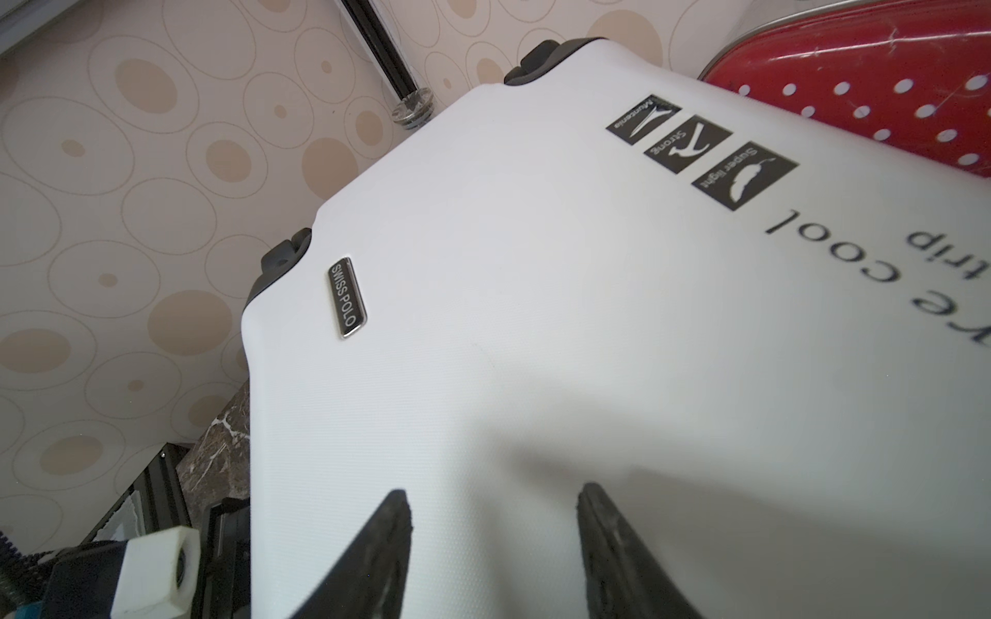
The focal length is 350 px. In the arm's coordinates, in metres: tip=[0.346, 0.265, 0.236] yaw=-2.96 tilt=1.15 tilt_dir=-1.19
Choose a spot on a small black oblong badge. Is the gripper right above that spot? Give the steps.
Small black oblong badge: pixel (349, 304)
Spot straight below the gripper: (528, 519)
Offset right in the image ~ -0.092 m
Offset up in the image ~ 0.098 m
Image right, in the arm's axes = (cos(yaw), sin(yaw)) = (cos(-2.96), sin(-2.96)) = (-0.984, -0.181)
Image up, in the arm's axes = (-sin(yaw), cos(yaw)) = (0.181, -0.984)
Move = offset right * image right + offset up * image up = -0.092 * (-0.984, -0.181) + 0.098 * (0.181, -0.984) = (0.108, -0.080) m
New position = tip + move = (0.346, 0.265) + (0.108, -0.080) = (0.454, 0.185) m
Distance to move = sqrt(0.108**2 + (-0.080)**2) = 0.134 m
Lined up (within 0.02 m)? 0.134 >= 0.02, so no
